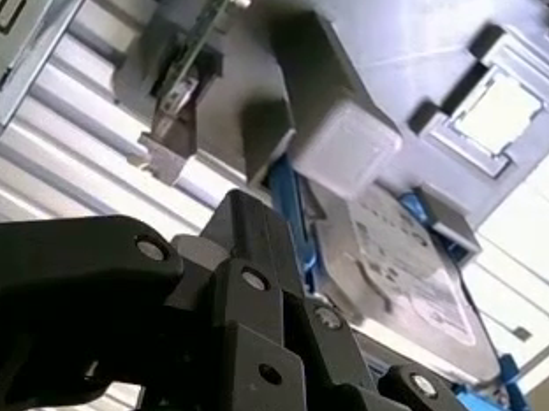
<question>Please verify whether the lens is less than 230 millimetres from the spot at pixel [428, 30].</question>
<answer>No.</answer>
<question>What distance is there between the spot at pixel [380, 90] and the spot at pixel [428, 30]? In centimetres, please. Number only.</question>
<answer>3.6</answer>
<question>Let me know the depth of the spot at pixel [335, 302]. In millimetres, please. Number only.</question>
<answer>250</answer>
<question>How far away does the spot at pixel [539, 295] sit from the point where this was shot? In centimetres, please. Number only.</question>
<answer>44.5</answer>
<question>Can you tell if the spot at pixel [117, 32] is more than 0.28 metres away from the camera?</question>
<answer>Yes.</answer>
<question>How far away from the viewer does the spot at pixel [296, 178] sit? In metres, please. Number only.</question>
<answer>0.322</answer>
